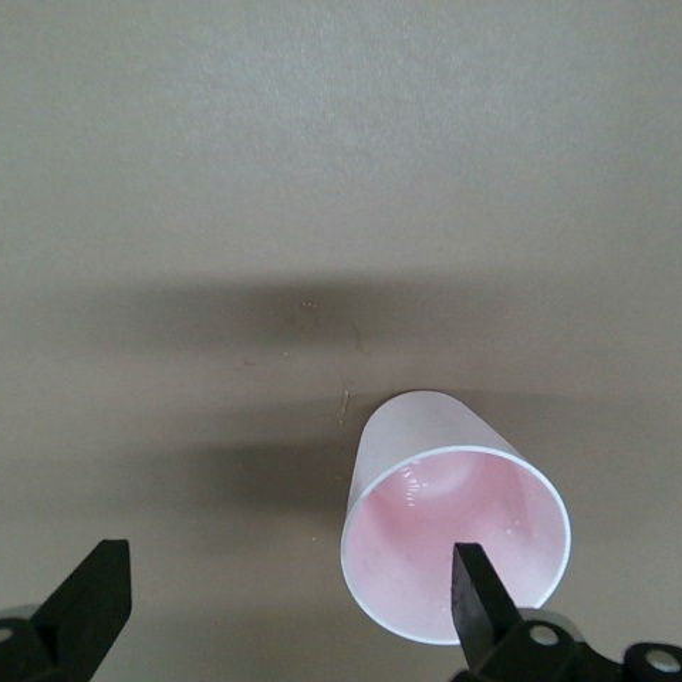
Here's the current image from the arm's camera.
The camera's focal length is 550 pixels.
Question: How far forward must the end effector still travel before its fingertips draw even with the pink cup (millimeters)?
Answer: 94mm

Question: Is the pink cup sitting left or right of the fingertips?
Answer: Right

